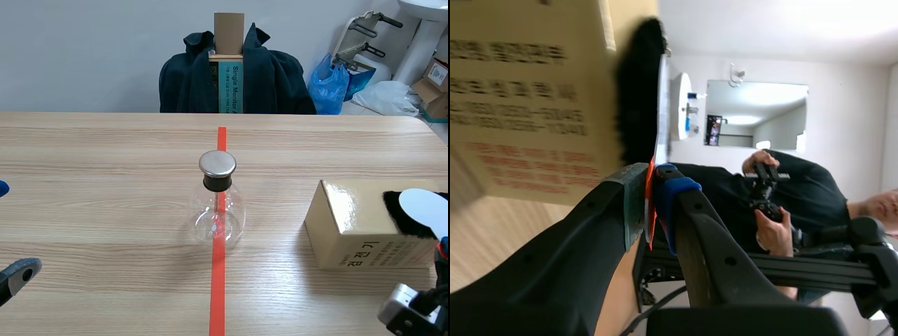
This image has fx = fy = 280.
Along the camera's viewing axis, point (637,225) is 11.5 cm out.
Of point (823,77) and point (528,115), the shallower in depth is point (528,115).
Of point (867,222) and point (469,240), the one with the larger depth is point (867,222).
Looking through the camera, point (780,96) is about 254.6 cm away.
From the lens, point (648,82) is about 12.1 cm away.
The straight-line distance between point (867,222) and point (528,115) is 95.3 cm.
